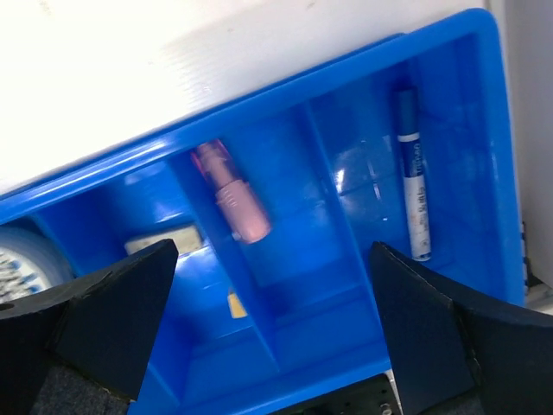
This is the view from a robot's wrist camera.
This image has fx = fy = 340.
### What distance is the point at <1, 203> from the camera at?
Around 16.2 cm.

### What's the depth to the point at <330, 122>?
Around 24.2 cm.

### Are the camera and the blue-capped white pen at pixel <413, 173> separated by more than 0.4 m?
No.

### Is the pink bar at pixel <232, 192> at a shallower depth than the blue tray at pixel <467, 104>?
No.

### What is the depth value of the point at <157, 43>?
Around 21.6 cm.

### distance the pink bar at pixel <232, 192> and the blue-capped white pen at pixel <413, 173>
Around 13.3 cm.

